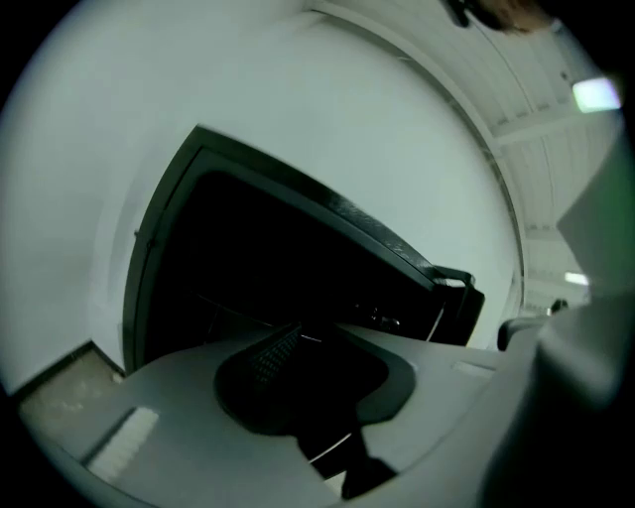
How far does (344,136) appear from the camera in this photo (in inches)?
21.45

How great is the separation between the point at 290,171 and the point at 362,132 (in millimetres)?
691

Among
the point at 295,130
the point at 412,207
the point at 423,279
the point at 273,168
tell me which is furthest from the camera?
the point at 412,207

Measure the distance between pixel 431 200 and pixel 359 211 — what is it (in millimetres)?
837

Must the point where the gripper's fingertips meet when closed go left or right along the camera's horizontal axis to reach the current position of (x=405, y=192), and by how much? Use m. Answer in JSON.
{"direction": "right", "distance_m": 0.420}

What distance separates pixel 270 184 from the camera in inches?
4.69

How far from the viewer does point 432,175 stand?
68.6 cm

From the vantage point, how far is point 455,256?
78.1 cm

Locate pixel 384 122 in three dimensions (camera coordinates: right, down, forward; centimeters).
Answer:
(34.8, -67.2, 59.1)

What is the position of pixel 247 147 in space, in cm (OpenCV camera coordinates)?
(-6.1, -9.3, 10.9)

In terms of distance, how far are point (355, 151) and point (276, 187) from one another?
0.615 meters

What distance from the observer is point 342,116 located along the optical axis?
1.754ft

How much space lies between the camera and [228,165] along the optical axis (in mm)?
105

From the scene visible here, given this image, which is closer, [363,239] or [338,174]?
[363,239]

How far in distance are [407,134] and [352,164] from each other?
0.462m

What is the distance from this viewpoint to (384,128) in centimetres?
59.3

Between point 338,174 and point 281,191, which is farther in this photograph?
point 338,174

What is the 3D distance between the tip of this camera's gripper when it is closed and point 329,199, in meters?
0.105

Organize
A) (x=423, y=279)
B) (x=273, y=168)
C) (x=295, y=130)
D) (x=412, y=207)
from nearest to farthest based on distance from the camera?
(x=273, y=168)
(x=423, y=279)
(x=295, y=130)
(x=412, y=207)

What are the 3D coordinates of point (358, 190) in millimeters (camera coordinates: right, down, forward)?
(171, -252, 578)

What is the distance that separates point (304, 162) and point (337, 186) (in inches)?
6.22

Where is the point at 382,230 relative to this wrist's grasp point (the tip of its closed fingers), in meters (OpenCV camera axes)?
(0.063, -0.077, 0.043)

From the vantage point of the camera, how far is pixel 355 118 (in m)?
0.551

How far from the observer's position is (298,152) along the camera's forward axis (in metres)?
0.502

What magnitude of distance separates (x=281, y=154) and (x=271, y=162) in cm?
47.4

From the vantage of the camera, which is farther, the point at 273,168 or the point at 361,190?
the point at 361,190
